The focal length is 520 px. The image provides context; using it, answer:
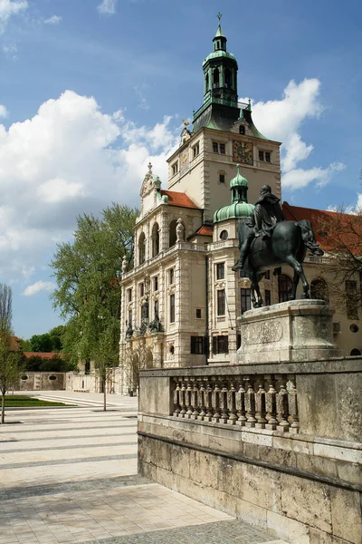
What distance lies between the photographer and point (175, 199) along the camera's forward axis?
177 feet

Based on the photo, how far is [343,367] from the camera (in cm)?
568

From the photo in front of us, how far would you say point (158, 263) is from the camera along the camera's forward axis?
52094 millimetres

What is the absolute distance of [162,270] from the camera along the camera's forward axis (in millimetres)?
51625

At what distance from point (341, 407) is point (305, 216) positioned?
5399cm

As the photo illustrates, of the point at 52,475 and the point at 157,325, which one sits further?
the point at 157,325

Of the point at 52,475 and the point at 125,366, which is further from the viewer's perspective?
the point at 125,366

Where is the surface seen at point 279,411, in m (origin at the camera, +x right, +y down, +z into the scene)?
(1.29, 1.82, 6.79)

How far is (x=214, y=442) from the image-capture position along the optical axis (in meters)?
8.21

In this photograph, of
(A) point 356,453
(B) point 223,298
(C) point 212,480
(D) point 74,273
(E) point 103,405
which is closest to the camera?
(A) point 356,453

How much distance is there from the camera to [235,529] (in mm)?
6961

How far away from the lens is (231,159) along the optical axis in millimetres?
54531

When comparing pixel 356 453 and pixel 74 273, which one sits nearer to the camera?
pixel 356 453

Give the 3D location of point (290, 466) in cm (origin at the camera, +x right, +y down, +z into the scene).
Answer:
(136, 240, 641)

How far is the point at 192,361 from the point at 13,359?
22611 millimetres

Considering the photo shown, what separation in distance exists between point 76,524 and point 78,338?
2193 inches

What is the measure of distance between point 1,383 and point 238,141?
126 ft

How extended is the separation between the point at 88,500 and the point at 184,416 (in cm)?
215

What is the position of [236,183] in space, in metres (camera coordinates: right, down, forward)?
(5.40, -8.56, 50.34)

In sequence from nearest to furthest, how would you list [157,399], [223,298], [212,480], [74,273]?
[212,480]
[157,399]
[223,298]
[74,273]

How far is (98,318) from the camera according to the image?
202ft

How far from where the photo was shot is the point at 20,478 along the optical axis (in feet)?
35.6

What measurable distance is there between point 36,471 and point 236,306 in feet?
114
